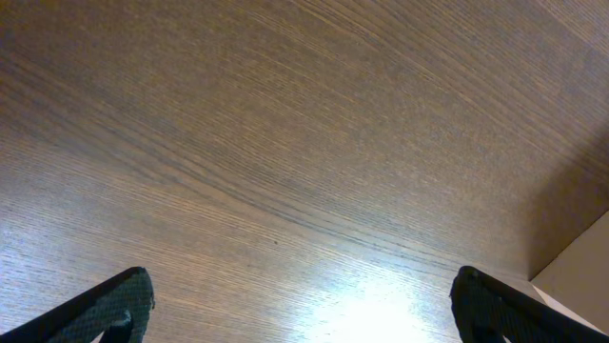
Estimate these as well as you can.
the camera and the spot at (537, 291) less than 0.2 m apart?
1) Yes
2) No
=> 2
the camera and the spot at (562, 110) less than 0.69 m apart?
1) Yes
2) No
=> 1
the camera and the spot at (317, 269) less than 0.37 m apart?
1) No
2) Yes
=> 2
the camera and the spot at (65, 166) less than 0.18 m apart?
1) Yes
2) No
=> 2
